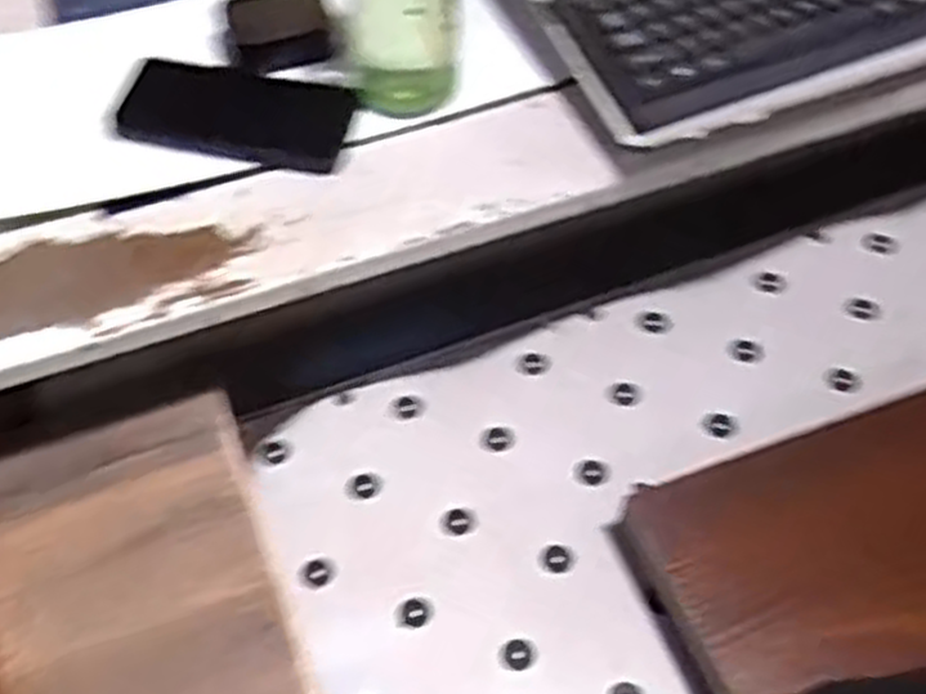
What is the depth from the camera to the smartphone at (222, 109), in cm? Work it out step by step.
Opposite edges: (122, 95), (347, 135)
True size parallel to the image plane ≈ 16.4 cm
Apparent size = √((347 − 122)² + (135 − 95)²) = 229 px
Focal length ≈ 1020 px
Distance = focal length × true size / apparent size = 1020 × 16.4 / 229 = 73.0 cm
